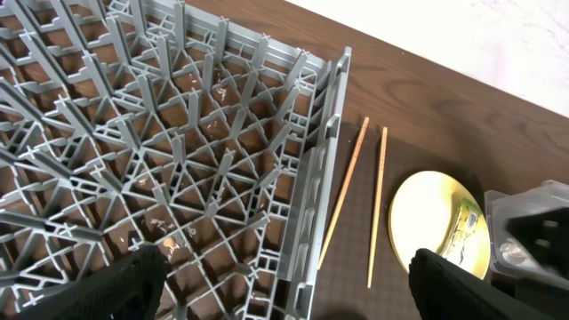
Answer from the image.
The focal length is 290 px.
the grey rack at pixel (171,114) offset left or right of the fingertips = left 150 mm
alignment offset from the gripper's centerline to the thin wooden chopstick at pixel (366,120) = right 127 mm and down 73 mm
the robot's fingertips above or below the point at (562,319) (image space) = above
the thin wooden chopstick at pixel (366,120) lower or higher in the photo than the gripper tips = higher
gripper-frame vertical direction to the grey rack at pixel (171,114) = down
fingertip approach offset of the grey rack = 292 mm
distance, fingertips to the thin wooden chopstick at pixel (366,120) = 398 mm
